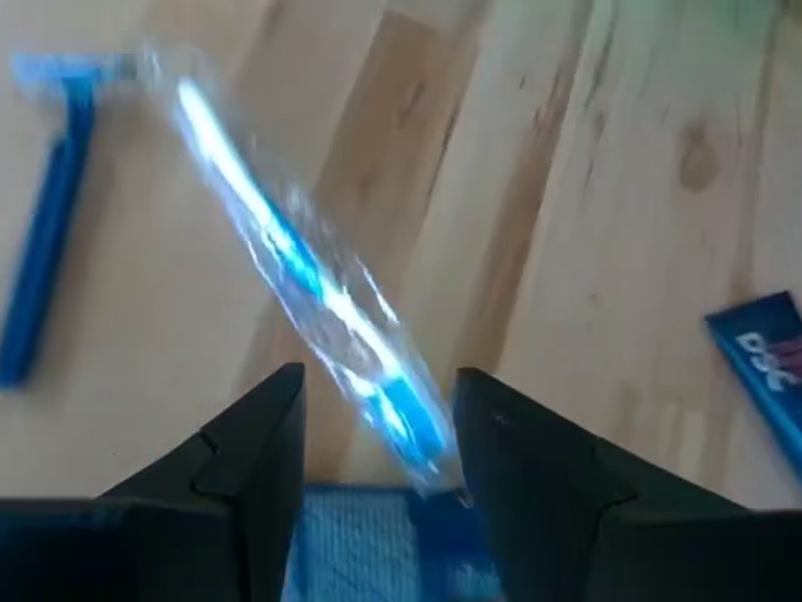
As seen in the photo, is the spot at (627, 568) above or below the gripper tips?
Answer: Below.
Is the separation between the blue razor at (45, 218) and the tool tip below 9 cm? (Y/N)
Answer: N.
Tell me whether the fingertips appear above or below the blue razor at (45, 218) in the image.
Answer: Below.
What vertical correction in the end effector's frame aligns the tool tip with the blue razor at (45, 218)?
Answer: 2.1 cm up.
